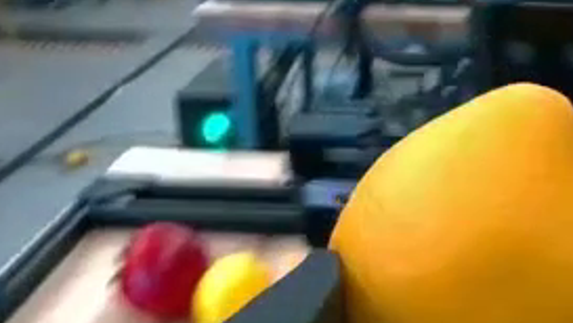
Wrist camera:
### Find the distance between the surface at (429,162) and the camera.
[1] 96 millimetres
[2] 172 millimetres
1

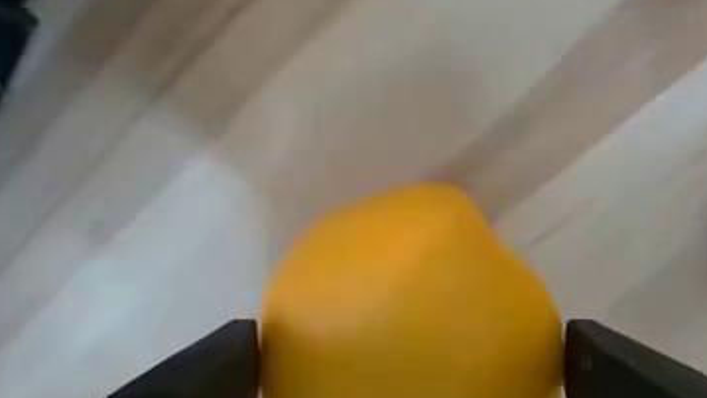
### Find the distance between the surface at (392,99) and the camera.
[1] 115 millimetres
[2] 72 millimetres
1

